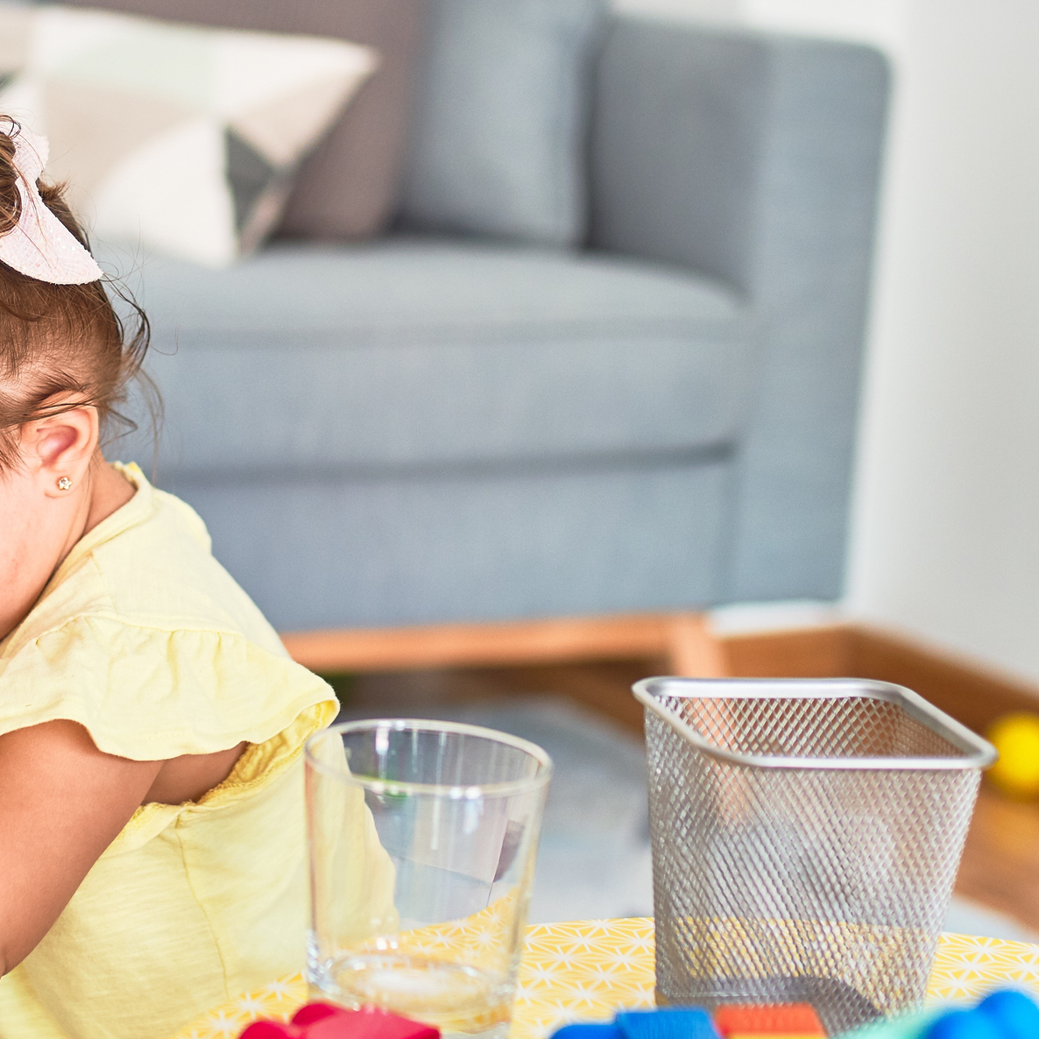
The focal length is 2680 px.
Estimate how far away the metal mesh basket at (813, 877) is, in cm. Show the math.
Opposite edges: (830, 678), (830, 1034)
Actual size ~ 10.0 cm
Apparent size = 1034 - 678 = 356 px
Distance from the camera = focal length * actual size / apparent size = 2680 * 10.0 / 356 = 75.3 cm
